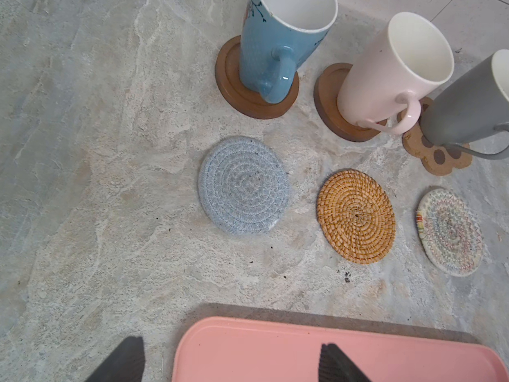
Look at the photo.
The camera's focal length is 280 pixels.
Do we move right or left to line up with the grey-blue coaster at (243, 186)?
right

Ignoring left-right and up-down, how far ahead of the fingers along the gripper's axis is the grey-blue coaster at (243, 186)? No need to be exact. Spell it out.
twenty-one centimetres

